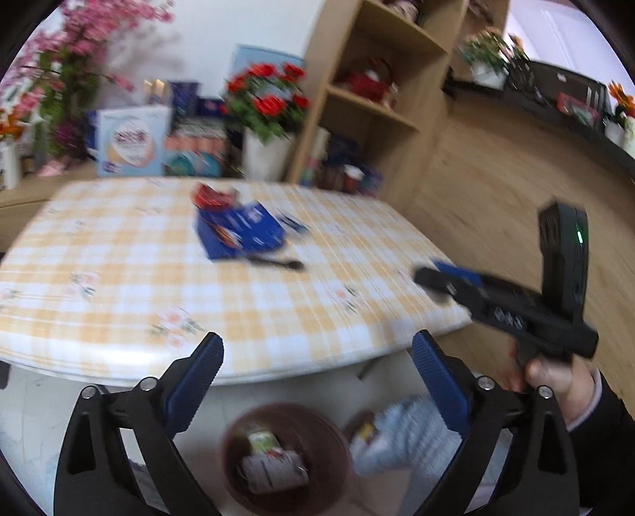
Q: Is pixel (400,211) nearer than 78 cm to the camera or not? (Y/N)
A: N
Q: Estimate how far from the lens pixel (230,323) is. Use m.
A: Pixel (230,323) sits about 0.301 m away.
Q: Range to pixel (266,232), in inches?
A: I'd estimate 17.8 in.
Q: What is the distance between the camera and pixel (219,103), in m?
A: It's roughly 0.724 m from the lens.
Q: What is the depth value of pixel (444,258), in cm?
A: 69.6 cm from the camera.
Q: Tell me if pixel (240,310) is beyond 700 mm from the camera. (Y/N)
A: N
